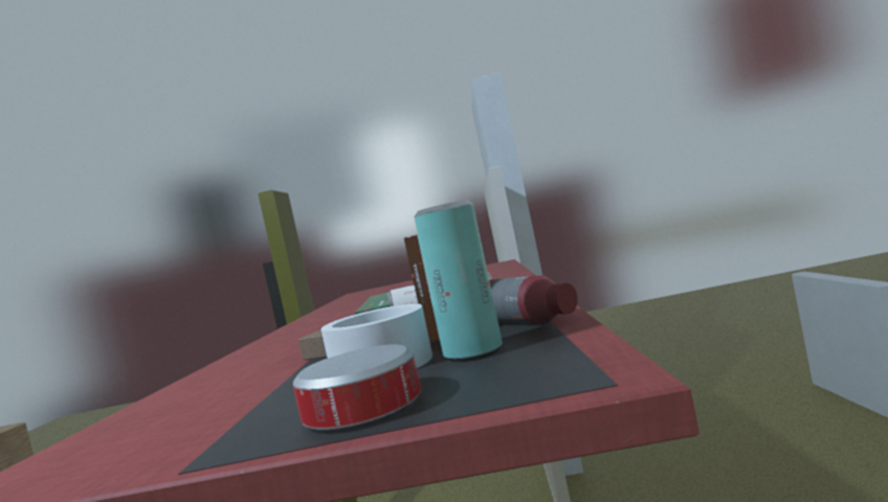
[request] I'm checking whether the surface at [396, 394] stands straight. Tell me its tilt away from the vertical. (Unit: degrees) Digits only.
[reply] 0
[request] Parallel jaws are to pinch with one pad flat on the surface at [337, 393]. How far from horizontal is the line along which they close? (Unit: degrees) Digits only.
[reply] 0
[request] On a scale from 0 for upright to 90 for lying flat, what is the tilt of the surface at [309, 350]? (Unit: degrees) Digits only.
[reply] 0
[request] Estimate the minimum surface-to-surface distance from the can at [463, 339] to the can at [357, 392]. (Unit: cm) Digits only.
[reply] 5.5
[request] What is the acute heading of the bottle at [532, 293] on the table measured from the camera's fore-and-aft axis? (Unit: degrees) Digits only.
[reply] 37
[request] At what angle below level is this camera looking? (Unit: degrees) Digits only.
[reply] 2
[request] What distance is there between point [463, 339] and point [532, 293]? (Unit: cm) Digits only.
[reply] 10.6
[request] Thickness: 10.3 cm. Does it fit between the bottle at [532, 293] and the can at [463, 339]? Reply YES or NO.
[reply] NO
